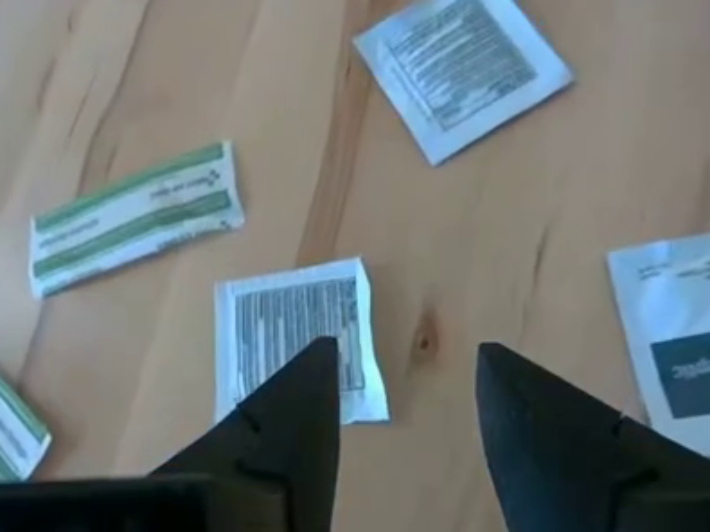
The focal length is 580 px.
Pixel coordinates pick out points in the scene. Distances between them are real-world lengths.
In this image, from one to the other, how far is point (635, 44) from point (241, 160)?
13.5 centimetres

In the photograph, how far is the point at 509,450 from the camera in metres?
0.088

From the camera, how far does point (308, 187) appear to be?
19.7cm

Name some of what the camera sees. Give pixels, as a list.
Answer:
- square white packet [299,340]

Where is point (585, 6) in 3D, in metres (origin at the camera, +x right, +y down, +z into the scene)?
(0.075, -0.085, 0.187)

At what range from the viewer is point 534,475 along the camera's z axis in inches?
3.13

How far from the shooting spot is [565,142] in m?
0.176

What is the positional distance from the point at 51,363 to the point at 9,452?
0.105 ft

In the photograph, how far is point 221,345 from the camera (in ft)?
0.619

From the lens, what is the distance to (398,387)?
0.555ft

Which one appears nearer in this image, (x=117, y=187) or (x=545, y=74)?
(x=545, y=74)

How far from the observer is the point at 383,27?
20.5 centimetres

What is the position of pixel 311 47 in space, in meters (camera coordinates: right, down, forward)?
(-0.016, -0.080, 0.214)

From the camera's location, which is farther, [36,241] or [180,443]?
[36,241]

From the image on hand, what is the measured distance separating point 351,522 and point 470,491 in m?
0.034

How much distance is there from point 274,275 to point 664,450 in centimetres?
14.0

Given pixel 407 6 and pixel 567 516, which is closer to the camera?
pixel 567 516

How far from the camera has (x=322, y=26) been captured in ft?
0.707
